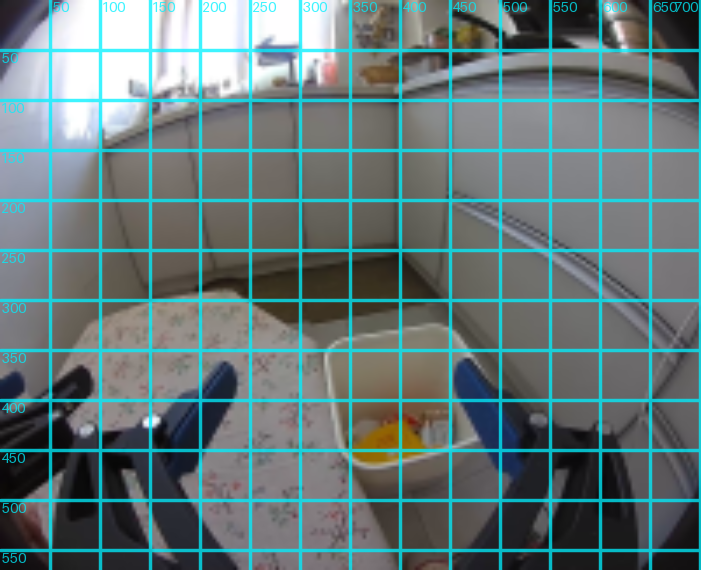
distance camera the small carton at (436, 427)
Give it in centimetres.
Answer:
40.6 cm
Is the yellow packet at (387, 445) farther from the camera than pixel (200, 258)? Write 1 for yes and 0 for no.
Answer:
0
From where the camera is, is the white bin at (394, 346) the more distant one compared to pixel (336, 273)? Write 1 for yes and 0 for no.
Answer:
0
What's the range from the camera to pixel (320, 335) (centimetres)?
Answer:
83.5 cm
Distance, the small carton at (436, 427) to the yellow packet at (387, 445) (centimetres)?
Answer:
9.2 cm
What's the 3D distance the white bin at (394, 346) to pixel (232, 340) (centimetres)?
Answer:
28.1 cm
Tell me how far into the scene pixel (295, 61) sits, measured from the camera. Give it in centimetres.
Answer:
98.7 cm
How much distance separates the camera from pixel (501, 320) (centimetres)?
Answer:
57.7 cm
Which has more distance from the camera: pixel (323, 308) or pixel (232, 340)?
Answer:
pixel (323, 308)
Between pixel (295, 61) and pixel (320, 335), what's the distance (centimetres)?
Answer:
131.7 cm
